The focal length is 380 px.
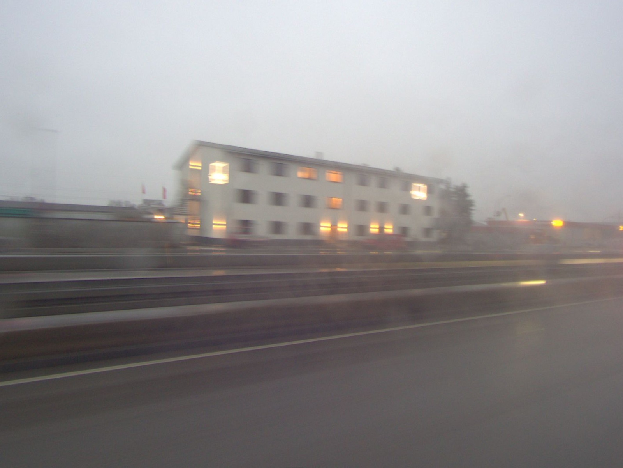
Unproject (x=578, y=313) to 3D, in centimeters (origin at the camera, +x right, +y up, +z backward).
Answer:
(537, -154, -795)

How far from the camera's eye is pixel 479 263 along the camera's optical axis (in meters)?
10.3

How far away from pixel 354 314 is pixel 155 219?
25.5 metres

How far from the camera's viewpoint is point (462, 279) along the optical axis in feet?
30.4

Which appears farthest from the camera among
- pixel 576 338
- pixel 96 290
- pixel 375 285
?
pixel 375 285

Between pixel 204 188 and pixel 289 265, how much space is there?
115 ft

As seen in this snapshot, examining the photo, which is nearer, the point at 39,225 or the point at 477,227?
the point at 39,225

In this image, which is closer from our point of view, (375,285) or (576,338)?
(576,338)

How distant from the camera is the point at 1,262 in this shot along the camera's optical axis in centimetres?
465

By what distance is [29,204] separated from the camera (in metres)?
26.0

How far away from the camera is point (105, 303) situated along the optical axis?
16.5 ft

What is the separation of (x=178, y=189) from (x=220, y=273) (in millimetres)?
44269

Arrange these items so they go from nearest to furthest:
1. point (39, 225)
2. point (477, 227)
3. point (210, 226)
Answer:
point (39, 225), point (210, 226), point (477, 227)

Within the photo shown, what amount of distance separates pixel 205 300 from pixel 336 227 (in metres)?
39.0

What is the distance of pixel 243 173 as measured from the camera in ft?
123

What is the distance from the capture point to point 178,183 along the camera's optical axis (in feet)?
158

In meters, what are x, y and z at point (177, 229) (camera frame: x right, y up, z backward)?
(-10.75, 0.32, -30.24)

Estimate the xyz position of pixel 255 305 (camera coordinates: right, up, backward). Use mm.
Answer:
(-1081, -1306, -7275)

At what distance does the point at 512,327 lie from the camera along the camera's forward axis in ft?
21.7

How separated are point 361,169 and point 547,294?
121 feet

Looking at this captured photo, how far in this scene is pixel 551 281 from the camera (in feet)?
43.9

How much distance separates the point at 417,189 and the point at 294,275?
48.1 meters

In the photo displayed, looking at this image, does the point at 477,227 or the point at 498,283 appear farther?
the point at 477,227
